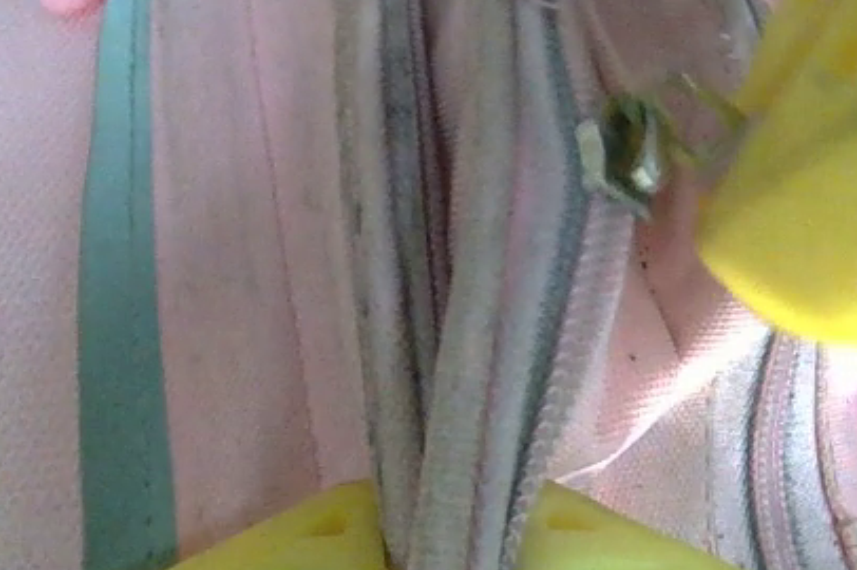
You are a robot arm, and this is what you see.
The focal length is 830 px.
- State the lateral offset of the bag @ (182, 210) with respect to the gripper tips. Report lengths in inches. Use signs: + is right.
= -1.6
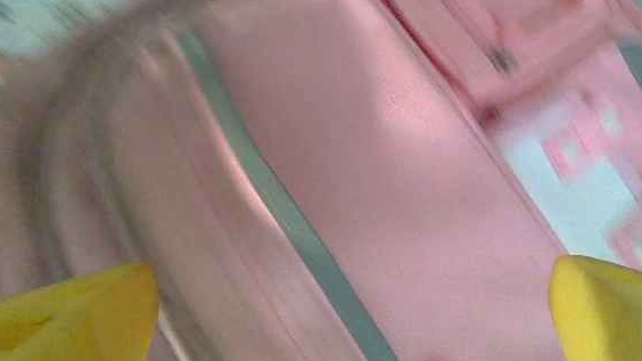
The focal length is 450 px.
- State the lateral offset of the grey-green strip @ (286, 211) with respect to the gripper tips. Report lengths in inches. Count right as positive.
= -1.0
